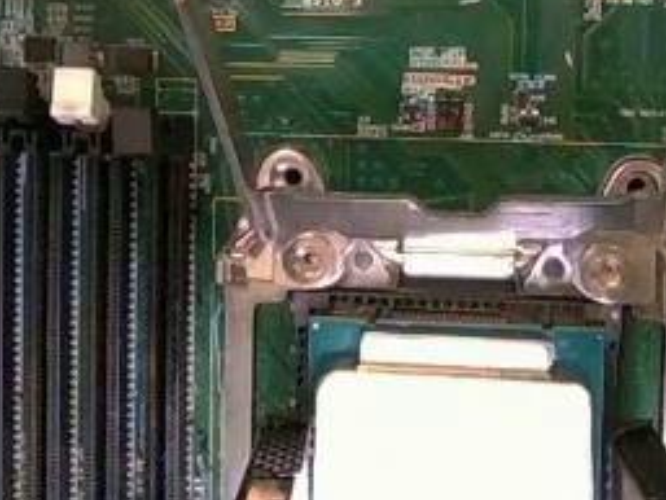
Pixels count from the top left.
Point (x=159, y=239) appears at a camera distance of 6.7 inches.
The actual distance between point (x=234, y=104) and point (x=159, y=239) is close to 1.0 inches.
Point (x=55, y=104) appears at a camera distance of 6.0 inches.
